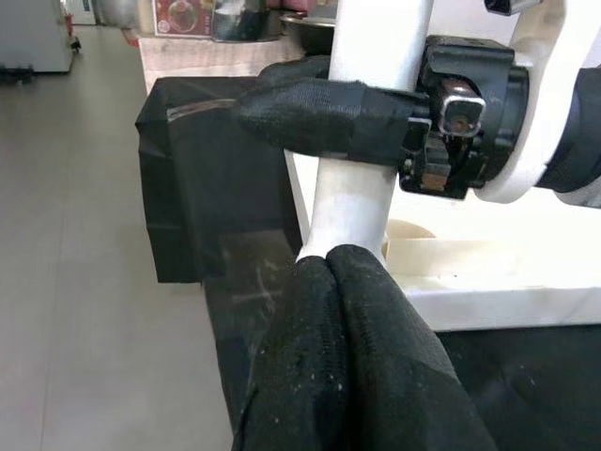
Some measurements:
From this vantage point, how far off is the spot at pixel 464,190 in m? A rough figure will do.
about 0.14 meters
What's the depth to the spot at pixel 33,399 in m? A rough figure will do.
about 0.83 meters
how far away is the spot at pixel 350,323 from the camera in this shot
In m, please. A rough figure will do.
about 0.07 meters
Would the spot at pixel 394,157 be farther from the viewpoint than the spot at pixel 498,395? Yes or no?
no
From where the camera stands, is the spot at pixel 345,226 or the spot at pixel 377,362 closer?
the spot at pixel 377,362
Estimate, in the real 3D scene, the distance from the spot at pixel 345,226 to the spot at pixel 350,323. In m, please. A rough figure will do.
about 0.09 meters
